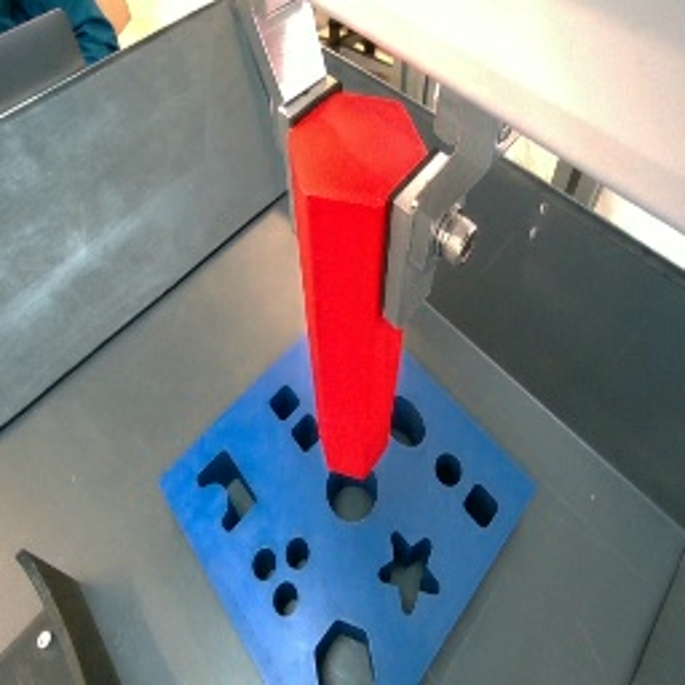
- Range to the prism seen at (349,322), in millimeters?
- 144 mm
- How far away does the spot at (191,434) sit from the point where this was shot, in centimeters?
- 43.0 cm
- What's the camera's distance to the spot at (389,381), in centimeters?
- 17.9 cm
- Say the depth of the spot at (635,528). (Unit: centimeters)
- 37.0 cm
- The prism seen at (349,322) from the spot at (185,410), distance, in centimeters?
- 34.7 cm
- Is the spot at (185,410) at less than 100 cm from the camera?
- yes
